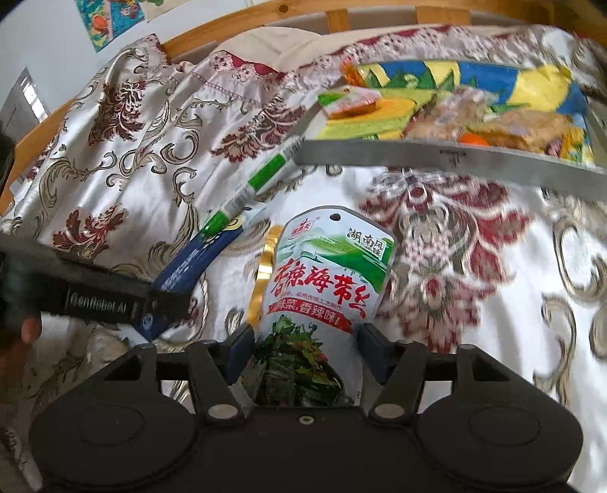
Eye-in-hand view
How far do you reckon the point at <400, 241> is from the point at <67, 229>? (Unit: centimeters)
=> 38.5 cm.
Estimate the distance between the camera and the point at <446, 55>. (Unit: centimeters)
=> 34.7 cm.
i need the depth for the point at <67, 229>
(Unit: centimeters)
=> 26.7 cm.
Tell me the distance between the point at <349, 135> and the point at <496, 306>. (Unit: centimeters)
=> 25.8 cm.
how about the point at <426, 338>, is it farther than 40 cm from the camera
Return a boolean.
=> False
